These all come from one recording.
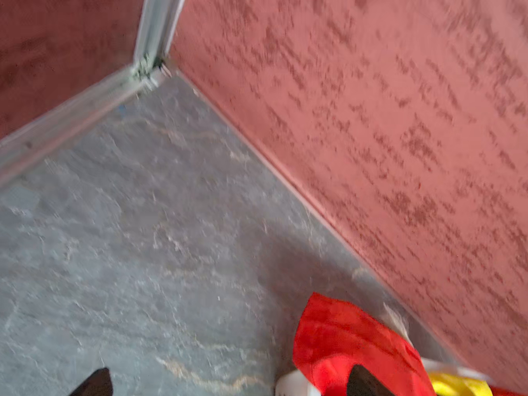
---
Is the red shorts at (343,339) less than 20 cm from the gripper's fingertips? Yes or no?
Yes.
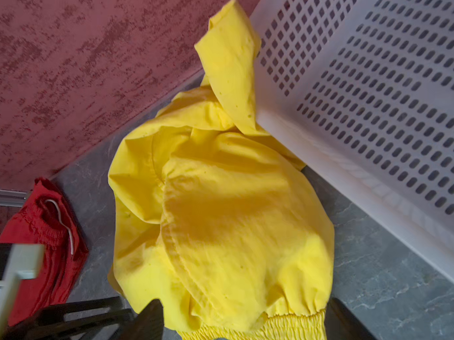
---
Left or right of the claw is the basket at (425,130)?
Right.
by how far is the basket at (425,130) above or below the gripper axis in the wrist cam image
3.3 cm up.
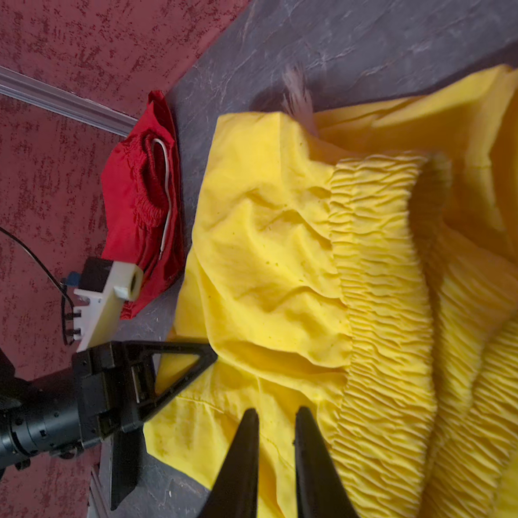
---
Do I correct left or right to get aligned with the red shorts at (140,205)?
Left.
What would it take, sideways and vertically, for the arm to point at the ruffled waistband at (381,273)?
4.5 cm right and 2.8 cm up.
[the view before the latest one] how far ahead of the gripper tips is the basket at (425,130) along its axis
16.5 cm.
